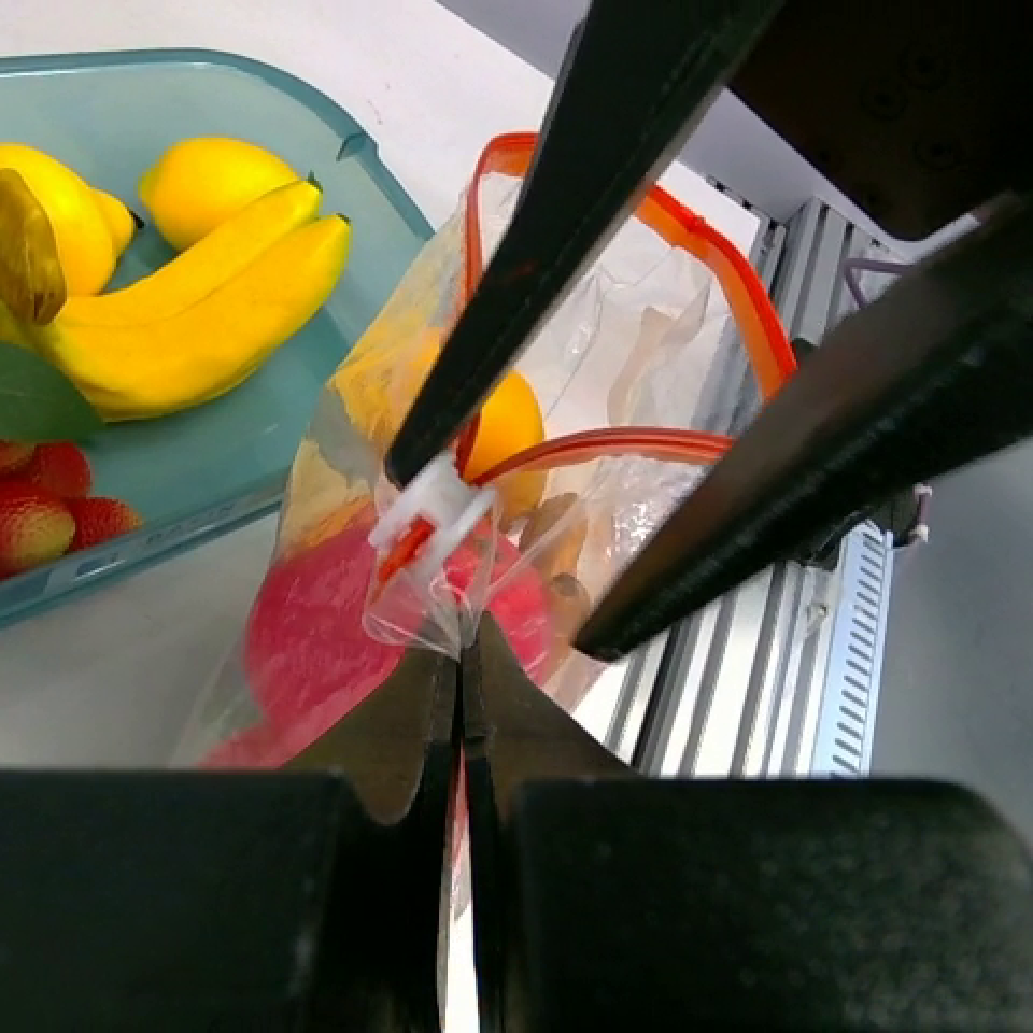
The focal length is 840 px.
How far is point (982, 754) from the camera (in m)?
0.527
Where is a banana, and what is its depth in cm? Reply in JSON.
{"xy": [140, 366], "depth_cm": 37.3}
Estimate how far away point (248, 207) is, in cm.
41.5
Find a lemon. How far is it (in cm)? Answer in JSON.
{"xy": [207, 177], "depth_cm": 42.6}
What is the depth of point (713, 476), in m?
0.098
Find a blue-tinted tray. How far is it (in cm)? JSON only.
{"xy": [203, 472], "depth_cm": 41.4}
